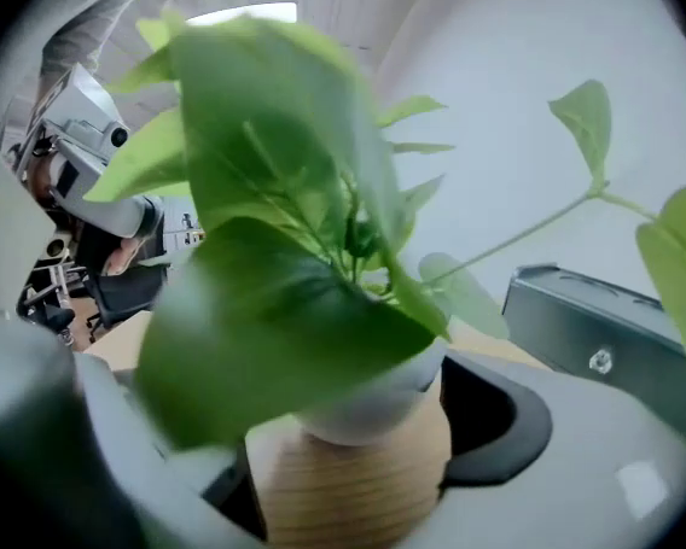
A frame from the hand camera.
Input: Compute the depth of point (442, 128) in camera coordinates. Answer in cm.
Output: 79.0 centimetres.
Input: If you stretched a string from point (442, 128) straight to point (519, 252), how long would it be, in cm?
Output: 84.0 centimetres.
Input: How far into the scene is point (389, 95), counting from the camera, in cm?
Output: 122.2 centimetres.
